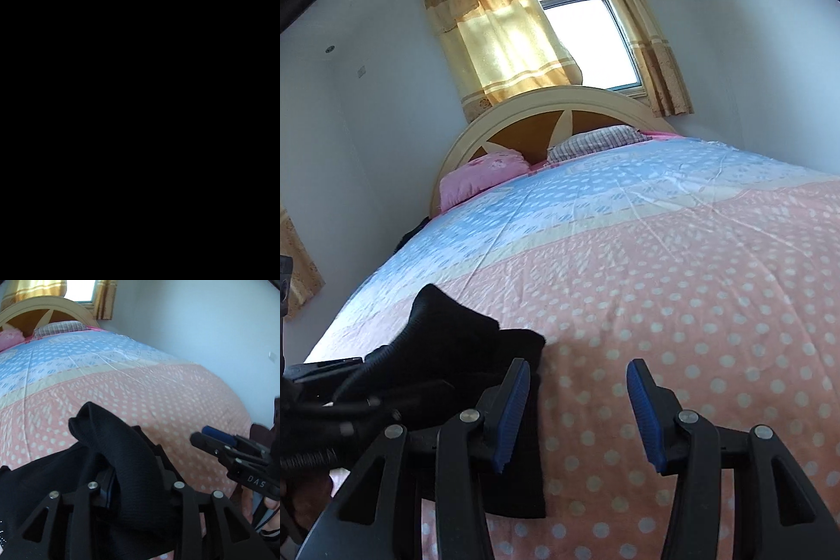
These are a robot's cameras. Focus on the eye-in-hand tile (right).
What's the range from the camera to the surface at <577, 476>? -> About 12.2 cm from the camera.
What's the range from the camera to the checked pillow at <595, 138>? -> About 138.4 cm from the camera.
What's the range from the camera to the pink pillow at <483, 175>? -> About 140.2 cm from the camera.
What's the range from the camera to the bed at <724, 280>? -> About 19.8 cm from the camera.
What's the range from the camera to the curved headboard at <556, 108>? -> About 153.8 cm from the camera.
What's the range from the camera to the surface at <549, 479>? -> About 12.5 cm from the camera.
